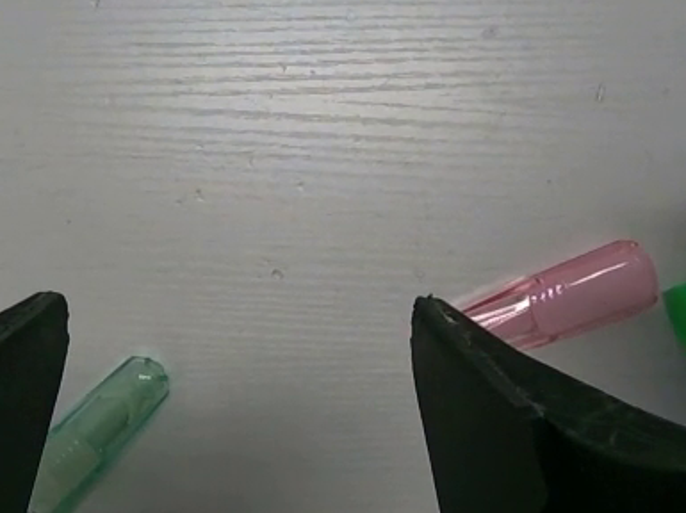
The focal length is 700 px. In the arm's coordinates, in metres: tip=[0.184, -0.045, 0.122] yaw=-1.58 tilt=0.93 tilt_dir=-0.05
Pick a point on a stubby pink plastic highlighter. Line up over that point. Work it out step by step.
Stubby pink plastic highlighter: at (604, 285)
Going straight down, the gripper lands at: (233, 288)
Gap right in the image ≈ 0.137 m
Gap up in the image ≈ 0.002 m
Image right, in the arm's axes = (cos(yaw), sin(yaw)) = (cos(-1.58), sin(-1.58)) = (-0.009, -1.000)
Image up, in the arm's axes = (-sin(yaw), cos(yaw)) = (1.000, -0.009)
Move = gap right × image right + gap up × image up = 0.137 × (-0.009, -1.000) + 0.002 × (1.000, -0.009) = (0.001, -0.137) m
Target = tip + move = (0.184, -0.045) + (0.001, -0.137) = (0.185, -0.182) m
Distance to move = √(0.001² + (-0.137)²) = 0.137 m
Already lined up (within 0.02 m)? 0.137 ≥ 0.02, so no
